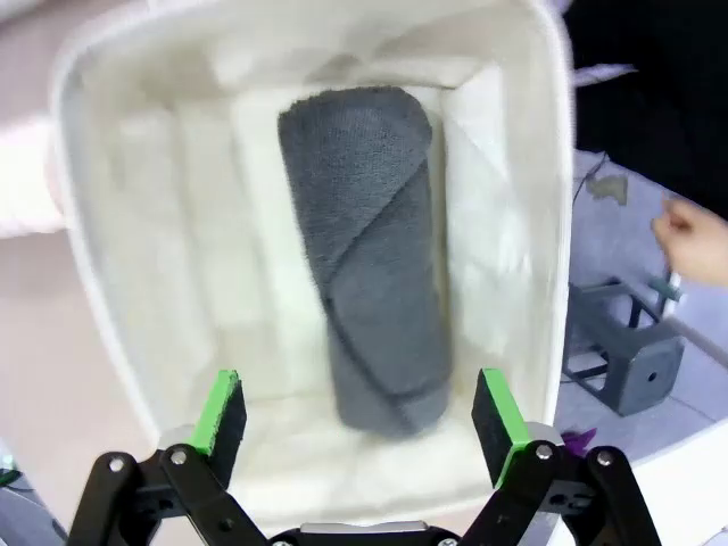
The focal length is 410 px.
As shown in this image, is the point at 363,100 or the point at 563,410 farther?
the point at 563,410

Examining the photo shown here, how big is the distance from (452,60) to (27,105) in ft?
1.029

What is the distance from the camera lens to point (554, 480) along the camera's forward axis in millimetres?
84

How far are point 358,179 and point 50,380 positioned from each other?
13.53 inches

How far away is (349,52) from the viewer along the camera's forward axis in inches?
8.42

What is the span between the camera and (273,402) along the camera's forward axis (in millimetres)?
325

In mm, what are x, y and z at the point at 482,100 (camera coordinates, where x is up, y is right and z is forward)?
(110, 72, 228)

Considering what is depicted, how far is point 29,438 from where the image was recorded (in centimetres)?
32.3

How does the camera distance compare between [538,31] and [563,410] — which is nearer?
[538,31]

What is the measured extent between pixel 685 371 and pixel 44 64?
7.320 ft

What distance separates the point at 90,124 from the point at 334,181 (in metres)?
0.122

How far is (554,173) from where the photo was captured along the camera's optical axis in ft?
0.577

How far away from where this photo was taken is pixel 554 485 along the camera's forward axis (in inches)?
3.35

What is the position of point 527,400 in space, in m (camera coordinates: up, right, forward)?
(-0.075, 0.102, 0.239)

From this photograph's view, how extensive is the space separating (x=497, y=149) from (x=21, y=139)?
0.299 m

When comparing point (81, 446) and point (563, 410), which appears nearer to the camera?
point (81, 446)

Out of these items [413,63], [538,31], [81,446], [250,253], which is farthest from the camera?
[81,446]

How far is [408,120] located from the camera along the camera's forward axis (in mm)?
199

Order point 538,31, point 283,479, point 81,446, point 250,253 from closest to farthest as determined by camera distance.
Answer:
point 538,31
point 283,479
point 250,253
point 81,446

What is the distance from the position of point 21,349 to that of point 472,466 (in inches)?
15.78

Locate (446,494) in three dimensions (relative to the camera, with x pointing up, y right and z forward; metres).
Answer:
(-0.133, 0.051, 0.232)

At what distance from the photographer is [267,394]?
32.6cm

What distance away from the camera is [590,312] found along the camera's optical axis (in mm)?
1248
